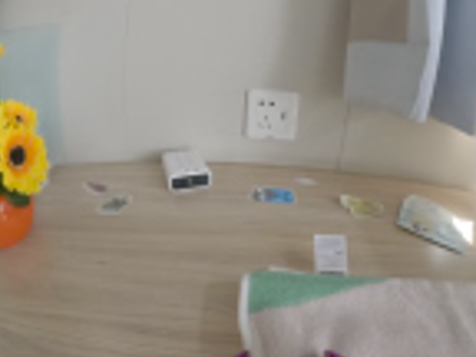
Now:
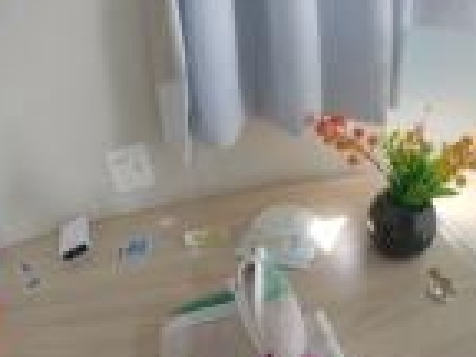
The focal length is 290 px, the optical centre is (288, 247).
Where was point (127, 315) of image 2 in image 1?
[293, 260]
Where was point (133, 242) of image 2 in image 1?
[271, 190]
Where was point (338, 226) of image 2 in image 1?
[470, 226]
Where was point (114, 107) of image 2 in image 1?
[280, 46]
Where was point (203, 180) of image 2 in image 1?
[343, 152]
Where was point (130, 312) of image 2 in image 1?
[296, 257]
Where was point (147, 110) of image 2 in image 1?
[314, 63]
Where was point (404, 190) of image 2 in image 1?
out of view
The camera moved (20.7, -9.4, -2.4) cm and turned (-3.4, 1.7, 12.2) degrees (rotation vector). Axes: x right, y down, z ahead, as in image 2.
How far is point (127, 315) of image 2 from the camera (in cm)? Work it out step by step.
In image 1: (293, 260)
Lens distortion: too large to triangulate
Depth by eye ≈ 32.8 cm
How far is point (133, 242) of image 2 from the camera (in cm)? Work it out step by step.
In image 1: (271, 190)
Lens distortion: too large to triangulate
Depth by eye ≈ 44.6 cm
